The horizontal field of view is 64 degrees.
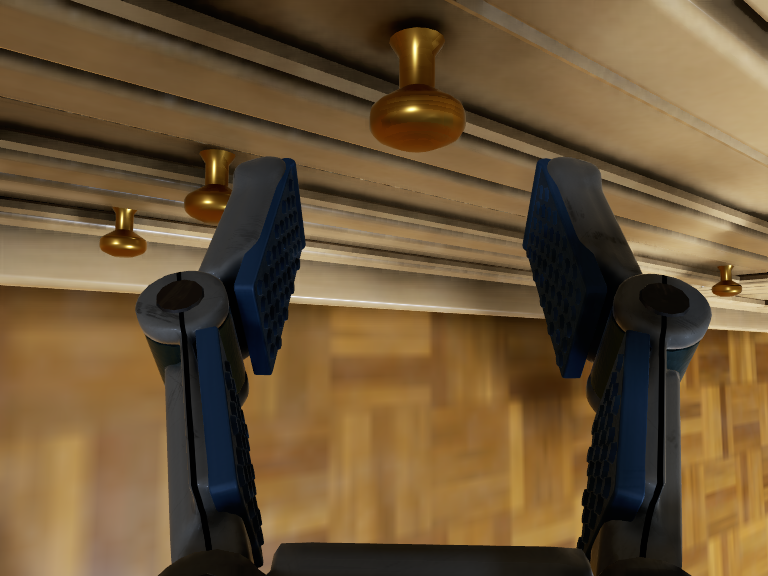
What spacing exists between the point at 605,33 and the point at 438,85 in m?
0.06

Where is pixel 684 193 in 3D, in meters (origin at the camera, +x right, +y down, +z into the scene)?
(0.145, -0.046, 0.295)

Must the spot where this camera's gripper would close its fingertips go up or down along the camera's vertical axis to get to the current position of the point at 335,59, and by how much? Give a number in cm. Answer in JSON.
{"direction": "up", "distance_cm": 5.2}

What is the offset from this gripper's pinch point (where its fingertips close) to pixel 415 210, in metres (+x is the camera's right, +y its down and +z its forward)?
(0.011, -0.032, 0.216)

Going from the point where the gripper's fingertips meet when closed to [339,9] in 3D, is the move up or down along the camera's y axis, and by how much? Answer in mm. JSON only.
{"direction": "up", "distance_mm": 54}

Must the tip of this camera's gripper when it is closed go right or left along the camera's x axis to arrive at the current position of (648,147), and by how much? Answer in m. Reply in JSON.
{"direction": "right", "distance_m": 0.098}

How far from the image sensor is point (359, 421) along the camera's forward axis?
22.45 inches

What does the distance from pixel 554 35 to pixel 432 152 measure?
0.271ft

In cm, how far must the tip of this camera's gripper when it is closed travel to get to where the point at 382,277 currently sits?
39.2

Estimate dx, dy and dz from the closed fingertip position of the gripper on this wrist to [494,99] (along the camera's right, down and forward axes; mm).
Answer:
(29, -49, 61)

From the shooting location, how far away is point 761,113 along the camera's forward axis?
17.9 centimetres

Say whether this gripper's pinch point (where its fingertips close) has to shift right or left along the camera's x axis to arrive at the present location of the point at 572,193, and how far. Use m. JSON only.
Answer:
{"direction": "right", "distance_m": 0.031}

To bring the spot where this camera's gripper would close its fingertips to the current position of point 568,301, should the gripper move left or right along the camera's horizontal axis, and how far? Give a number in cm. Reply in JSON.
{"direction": "right", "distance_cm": 2.8}

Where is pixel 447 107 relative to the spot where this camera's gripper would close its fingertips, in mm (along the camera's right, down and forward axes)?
(8, -30, 7)

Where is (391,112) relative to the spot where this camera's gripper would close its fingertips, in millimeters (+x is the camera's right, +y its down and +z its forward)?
(-5, -29, 7)

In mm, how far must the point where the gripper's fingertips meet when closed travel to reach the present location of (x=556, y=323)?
36

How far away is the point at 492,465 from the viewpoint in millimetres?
682

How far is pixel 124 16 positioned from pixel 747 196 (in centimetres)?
30.6

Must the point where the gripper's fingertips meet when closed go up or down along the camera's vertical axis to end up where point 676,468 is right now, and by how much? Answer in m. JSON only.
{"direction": "down", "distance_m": 0.037}

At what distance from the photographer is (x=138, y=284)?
0.40 metres
